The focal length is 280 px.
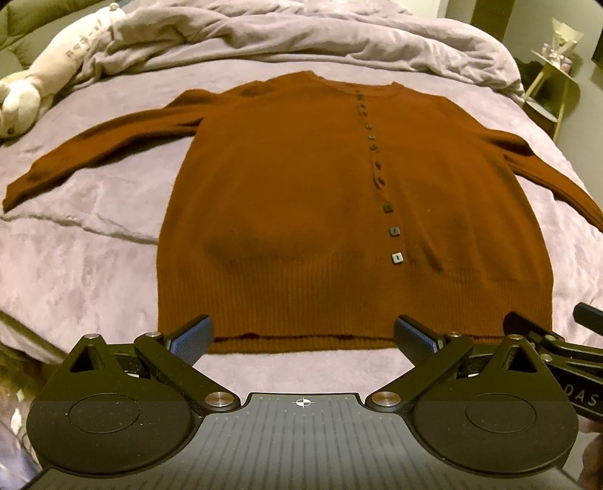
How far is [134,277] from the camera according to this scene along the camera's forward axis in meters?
0.24

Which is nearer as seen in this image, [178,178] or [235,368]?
[235,368]

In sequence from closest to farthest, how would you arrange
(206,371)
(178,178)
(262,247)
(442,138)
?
(206,371) → (262,247) → (178,178) → (442,138)

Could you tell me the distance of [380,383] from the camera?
200mm

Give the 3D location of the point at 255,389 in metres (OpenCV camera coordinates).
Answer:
(-0.035, 0.109, 0.197)

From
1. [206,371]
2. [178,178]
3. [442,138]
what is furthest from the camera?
[442,138]

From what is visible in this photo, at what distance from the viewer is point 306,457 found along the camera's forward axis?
44 millimetres

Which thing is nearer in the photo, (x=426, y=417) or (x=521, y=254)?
(x=426, y=417)

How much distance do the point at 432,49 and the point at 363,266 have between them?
741 millimetres

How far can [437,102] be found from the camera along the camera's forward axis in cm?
46.2

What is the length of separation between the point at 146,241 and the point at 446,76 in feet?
2.71

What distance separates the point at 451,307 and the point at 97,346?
26.2 centimetres

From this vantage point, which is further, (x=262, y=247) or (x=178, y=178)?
(x=178, y=178)

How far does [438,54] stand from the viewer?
58.6cm

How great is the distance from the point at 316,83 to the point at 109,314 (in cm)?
48.5

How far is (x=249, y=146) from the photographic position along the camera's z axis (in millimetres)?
327

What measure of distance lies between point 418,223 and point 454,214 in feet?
0.19

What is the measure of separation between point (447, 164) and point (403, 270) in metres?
0.20

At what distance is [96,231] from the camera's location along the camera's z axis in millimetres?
260

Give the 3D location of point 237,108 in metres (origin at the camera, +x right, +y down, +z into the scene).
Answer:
(-0.099, -0.218, 0.391)

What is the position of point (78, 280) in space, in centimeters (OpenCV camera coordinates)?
(-23.6, 3.4, 22.8)

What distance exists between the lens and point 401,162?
330 mm

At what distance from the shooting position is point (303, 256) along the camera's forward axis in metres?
0.24
